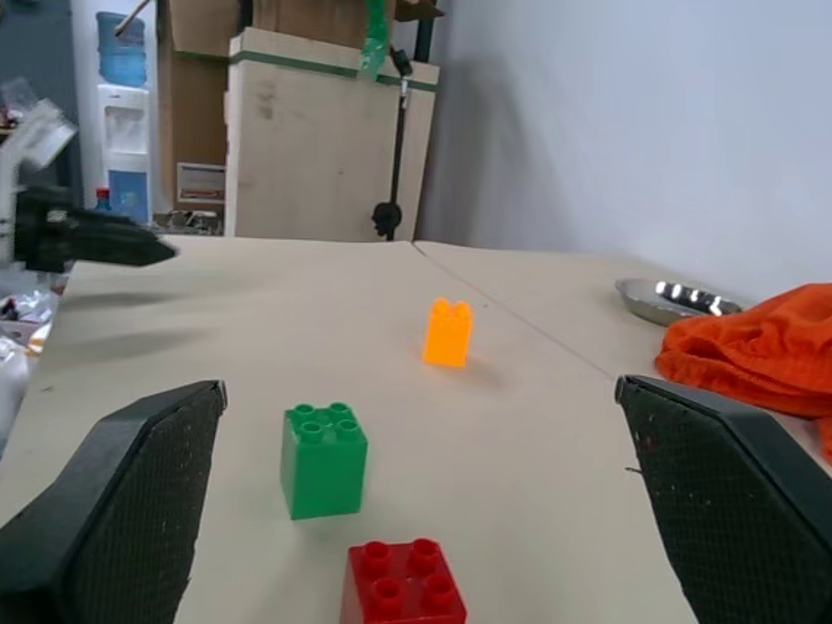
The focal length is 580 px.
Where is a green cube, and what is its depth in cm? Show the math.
Position in the image: (323, 459)
Edges: (324, 408), (324, 515)
Size in the image = 515 − 408 = 107 px
Physical size ≈ 4.8 cm
Distance = focal length × physical size / size in the image = 580 × 4.8 / 107 = 26.0 cm
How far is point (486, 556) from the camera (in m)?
0.25
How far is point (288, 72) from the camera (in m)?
1.22
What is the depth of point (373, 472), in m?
0.29
